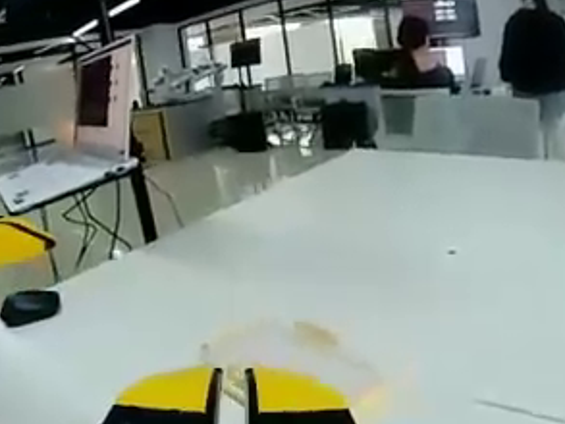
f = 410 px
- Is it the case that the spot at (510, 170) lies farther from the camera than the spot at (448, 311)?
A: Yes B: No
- A
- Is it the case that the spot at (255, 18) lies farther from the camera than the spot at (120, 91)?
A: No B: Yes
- B
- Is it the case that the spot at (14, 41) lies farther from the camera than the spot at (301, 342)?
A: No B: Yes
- B
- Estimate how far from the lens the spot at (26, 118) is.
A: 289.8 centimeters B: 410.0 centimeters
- B
